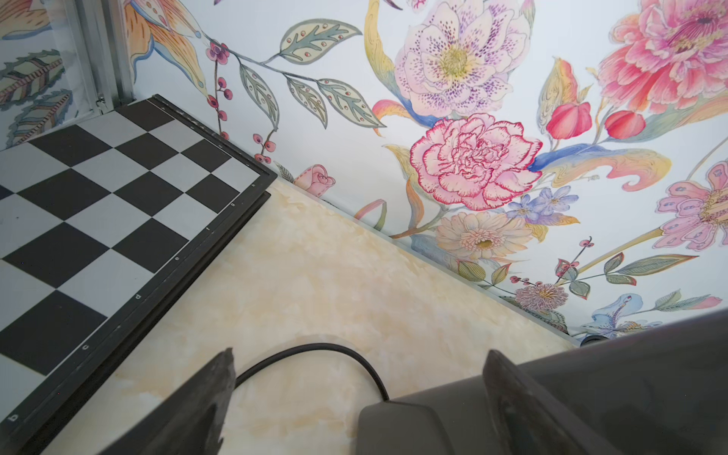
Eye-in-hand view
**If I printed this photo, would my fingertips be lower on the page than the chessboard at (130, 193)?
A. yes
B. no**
A

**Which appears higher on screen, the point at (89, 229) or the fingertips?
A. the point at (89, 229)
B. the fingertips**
A

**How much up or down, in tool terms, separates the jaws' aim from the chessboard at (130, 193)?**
Up by 10 mm

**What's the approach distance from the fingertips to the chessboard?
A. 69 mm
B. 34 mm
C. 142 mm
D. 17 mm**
C

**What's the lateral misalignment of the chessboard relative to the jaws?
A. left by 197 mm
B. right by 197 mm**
A

